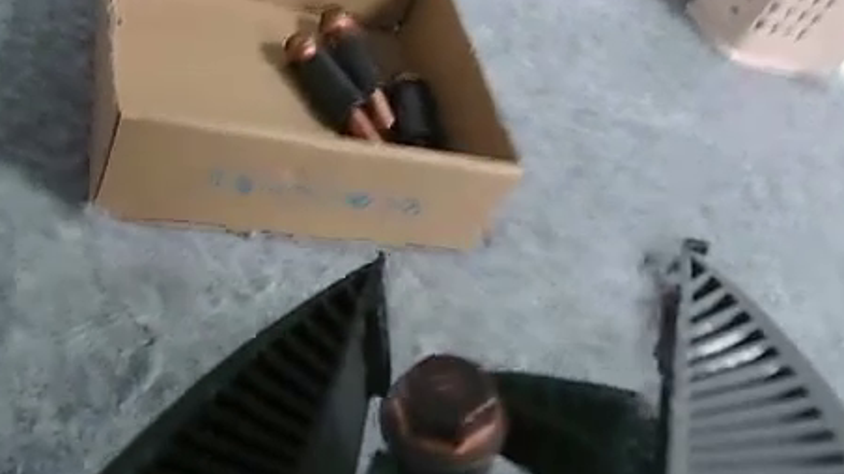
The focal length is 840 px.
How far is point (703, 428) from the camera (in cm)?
9.1
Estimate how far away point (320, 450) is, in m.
0.095
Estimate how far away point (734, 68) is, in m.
0.662
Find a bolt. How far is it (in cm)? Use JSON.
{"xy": [441, 413], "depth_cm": 13.6}
